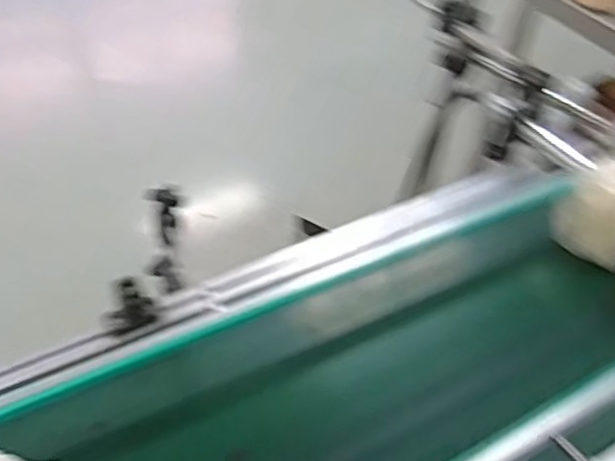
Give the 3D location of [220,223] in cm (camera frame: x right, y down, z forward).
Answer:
(-27.4, -2.3, 204.6)

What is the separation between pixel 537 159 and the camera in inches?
46.73

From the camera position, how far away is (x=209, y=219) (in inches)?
81.87

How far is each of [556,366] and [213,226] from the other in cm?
135.4

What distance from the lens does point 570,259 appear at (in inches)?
40.95

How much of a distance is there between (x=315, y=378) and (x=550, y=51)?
166.8cm

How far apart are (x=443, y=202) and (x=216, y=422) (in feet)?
1.51

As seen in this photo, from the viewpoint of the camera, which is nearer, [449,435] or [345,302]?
[449,435]

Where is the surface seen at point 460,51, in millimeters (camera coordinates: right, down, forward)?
(297, -353, 1304)

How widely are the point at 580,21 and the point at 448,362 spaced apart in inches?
39.44

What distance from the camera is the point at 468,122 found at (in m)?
1.39

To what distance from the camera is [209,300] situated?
2.781 feet

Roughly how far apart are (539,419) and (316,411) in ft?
0.85

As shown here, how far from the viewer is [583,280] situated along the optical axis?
1.03 metres

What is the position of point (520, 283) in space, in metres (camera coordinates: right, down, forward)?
(0.309, 0.076, 0.985)

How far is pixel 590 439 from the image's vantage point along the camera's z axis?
2.621ft

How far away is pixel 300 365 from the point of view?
0.84 meters

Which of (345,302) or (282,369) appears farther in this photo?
(345,302)

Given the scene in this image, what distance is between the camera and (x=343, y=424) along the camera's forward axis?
807mm

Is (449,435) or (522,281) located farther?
(522,281)

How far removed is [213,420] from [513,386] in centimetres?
36.5
